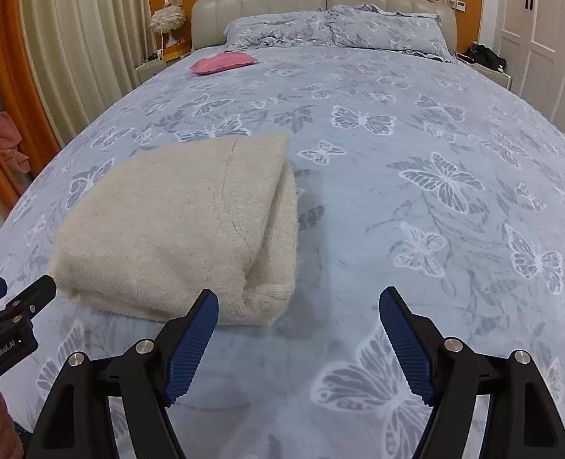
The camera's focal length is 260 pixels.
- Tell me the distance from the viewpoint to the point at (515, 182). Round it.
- It's 0.31 m away.
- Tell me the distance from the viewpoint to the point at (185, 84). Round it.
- It's 0.76 m away.
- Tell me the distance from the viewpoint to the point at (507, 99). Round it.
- It's 0.65 m away.
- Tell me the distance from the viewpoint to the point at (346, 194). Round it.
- It's 0.31 m away.
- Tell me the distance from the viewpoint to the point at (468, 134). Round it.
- It's 0.42 m away.
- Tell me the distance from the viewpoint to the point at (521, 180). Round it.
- It's 0.32 m away.
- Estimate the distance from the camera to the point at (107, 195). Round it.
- I'd say 0.23 m.
